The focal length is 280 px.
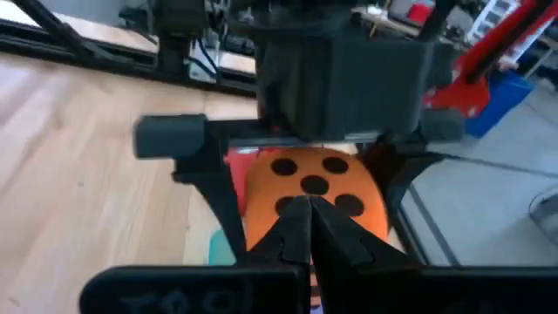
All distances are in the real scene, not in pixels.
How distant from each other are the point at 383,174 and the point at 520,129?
4139 millimetres

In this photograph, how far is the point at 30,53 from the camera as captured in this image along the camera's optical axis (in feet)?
1.462

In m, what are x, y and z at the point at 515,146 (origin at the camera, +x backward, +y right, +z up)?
(-2.918, 2.422, 0.131)

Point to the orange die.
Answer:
[314,192]

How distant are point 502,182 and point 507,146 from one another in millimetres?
758

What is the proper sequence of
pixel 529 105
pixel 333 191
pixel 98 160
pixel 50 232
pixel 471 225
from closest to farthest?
1. pixel 333 191
2. pixel 50 232
3. pixel 98 160
4. pixel 471 225
5. pixel 529 105

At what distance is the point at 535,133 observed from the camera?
3338 millimetres

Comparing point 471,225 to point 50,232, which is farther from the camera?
point 471,225

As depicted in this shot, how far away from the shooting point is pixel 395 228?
428 millimetres

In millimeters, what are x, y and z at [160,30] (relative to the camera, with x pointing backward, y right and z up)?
(-466, -198, 212)

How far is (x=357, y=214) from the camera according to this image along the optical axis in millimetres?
144

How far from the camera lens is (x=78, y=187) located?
323 millimetres

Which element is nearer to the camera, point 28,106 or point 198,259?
point 198,259

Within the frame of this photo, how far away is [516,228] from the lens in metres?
1.951

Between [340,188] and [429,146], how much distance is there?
5.8cm

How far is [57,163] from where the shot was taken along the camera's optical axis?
33.6 centimetres

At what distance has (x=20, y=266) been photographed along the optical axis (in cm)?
25.5

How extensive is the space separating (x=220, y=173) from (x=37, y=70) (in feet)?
1.540
